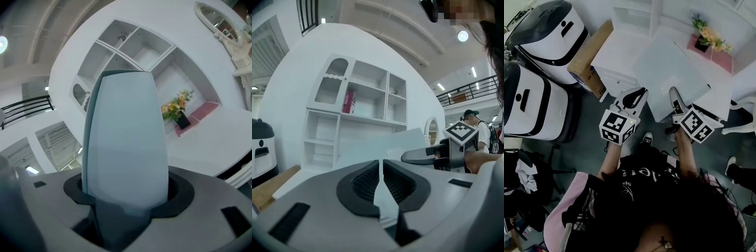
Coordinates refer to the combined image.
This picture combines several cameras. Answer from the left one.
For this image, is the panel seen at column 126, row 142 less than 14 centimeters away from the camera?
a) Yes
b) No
a) Yes
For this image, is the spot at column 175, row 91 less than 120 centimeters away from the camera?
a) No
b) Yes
b) Yes
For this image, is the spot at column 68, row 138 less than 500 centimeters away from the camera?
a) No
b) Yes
b) Yes
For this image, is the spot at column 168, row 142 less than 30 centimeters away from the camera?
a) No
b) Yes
a) No
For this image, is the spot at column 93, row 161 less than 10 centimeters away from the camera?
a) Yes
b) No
a) Yes
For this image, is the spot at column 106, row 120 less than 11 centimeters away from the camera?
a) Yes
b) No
a) Yes
